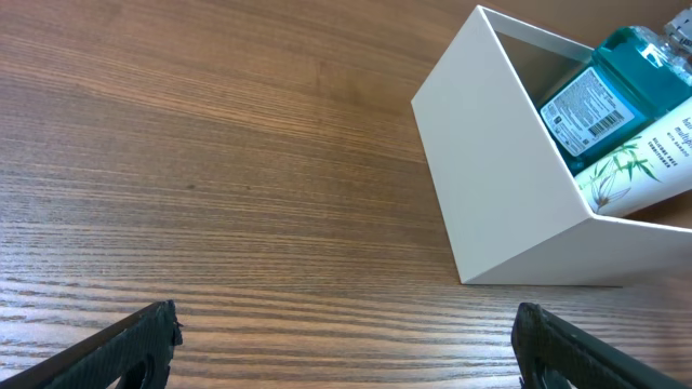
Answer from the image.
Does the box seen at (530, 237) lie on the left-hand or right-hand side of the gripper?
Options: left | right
right
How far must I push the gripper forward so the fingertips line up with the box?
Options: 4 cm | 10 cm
10 cm
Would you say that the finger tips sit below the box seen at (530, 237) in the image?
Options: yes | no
yes
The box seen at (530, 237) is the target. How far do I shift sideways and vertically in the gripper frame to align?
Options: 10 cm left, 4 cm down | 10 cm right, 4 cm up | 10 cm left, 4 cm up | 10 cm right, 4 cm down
10 cm right, 4 cm down
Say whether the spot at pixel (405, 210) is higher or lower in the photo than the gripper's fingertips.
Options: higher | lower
higher
